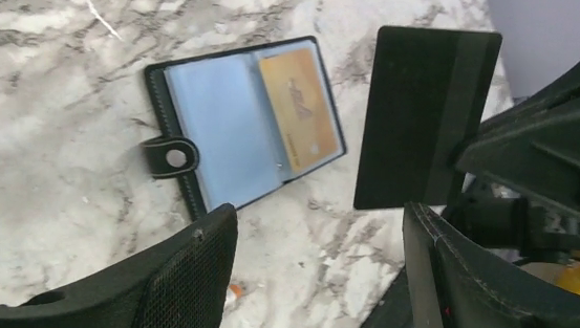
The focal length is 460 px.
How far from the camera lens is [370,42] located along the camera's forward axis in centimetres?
43.7

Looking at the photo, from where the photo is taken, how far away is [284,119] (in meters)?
0.335

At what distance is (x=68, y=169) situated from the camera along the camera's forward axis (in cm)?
24.7

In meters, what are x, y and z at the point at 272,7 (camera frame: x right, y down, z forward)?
(-0.013, -0.120, 0.350)

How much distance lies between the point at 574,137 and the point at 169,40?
23.4cm

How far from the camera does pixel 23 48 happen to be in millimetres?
236

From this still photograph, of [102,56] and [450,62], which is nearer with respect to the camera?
[450,62]

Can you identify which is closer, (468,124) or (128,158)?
(468,124)

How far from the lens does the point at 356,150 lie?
41.2 cm

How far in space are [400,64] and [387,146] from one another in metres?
0.036

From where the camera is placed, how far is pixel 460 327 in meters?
0.084

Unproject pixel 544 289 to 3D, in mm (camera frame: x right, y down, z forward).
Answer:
(44, 22, 75)

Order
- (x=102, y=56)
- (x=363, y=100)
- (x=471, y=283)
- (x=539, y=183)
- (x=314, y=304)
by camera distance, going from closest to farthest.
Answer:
(x=471, y=283) → (x=539, y=183) → (x=102, y=56) → (x=314, y=304) → (x=363, y=100)

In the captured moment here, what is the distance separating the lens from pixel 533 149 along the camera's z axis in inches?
7.69

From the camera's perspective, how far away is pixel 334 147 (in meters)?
0.373

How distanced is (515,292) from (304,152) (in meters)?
0.279

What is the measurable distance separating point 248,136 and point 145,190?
76 mm
